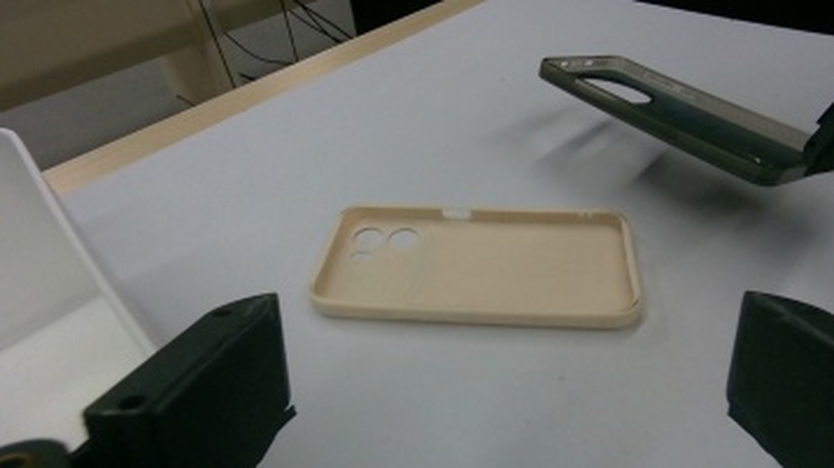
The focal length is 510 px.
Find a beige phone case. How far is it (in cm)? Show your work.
Location: (481, 266)
Opposite edges: (320, 263), (637, 271)
Size in the image = √((637 - 320)² + (271 - 263)²) = 317 px
Real size ≈ 17.0 cm
Distance = focal length × real size / size in the image = 510 × 17.0 / 317 = 27.4 cm
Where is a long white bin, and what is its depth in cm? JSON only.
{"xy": [8, 254], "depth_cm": 24.1}
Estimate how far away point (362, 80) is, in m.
0.456
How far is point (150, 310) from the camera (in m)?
0.271
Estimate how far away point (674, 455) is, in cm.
19.9
